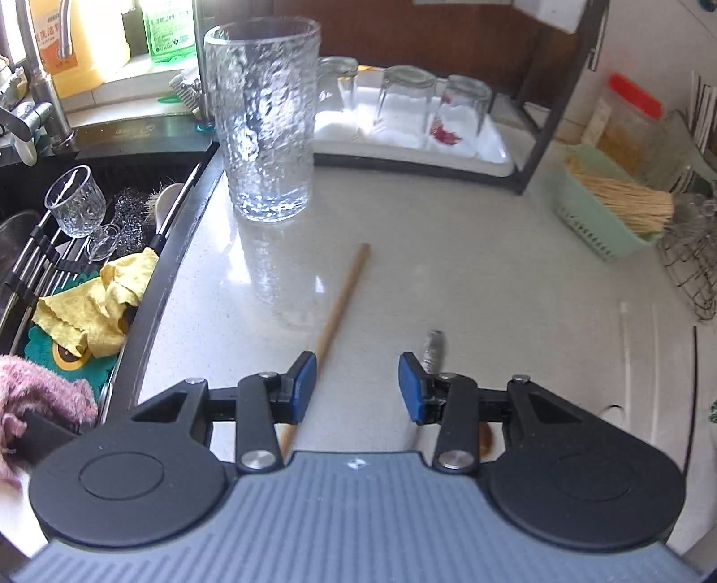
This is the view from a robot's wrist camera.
### Order the sink near 188,188 and the wooden chopstick near 343,300 by distance to the camera: which is closest?
(a) the wooden chopstick (b) the sink
a

### Order the metal-handled utensil near 434,348 and point 486,64 by distance to the camera: which is closest?
(a) point 486,64 (b) the metal-handled utensil near 434,348
b

### Order point 550,191 and point 244,549 by distance to the camera: which is closest?
(a) point 550,191 (b) point 244,549
b

### Order point 598,347 and point 265,99 by distance to the camera: which is closest?
(a) point 265,99 (b) point 598,347
a

